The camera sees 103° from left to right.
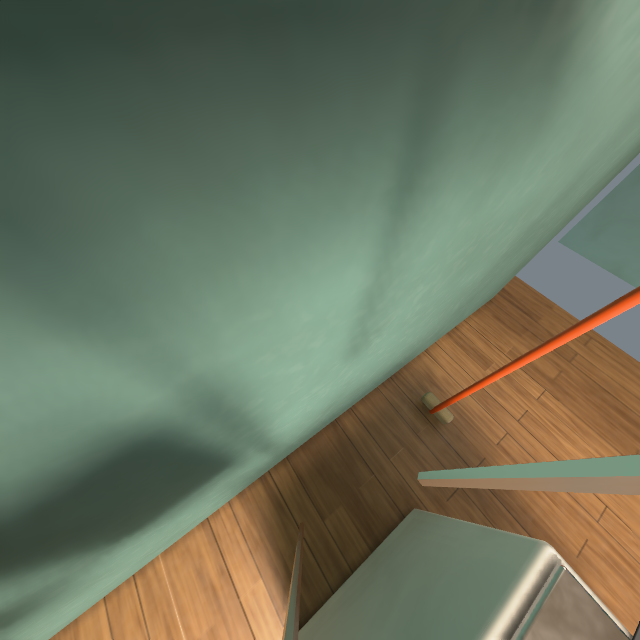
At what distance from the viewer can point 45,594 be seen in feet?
2.08

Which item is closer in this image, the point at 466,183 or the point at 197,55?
the point at 197,55

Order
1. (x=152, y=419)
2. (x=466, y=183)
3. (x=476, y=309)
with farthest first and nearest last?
(x=476, y=309), (x=466, y=183), (x=152, y=419)

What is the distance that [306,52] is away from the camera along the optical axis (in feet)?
0.51

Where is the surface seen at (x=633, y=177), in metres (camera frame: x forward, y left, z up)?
(2.218, -2.737, 1.244)

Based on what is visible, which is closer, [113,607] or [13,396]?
[13,396]

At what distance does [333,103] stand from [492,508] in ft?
6.87

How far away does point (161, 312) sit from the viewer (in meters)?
0.23

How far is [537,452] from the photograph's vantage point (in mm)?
1679

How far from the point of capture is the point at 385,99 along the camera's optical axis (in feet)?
0.69

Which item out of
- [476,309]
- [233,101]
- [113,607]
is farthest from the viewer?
[476,309]

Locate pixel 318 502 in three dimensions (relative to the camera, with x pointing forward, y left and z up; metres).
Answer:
(1.483, 0.009, -1.065)

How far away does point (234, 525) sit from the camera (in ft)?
4.63

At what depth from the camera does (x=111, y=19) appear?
106 millimetres

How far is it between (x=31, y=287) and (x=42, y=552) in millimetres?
599

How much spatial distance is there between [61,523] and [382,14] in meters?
0.73

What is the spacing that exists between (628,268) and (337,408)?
3299 mm

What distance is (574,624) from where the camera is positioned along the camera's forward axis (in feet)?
1.86

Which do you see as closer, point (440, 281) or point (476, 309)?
point (440, 281)

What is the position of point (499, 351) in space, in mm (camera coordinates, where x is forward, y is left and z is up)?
(2073, -1465, -257)

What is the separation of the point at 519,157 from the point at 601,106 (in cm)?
26.5

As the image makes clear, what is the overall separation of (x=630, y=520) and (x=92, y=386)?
2660mm

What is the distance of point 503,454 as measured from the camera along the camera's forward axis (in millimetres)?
1664
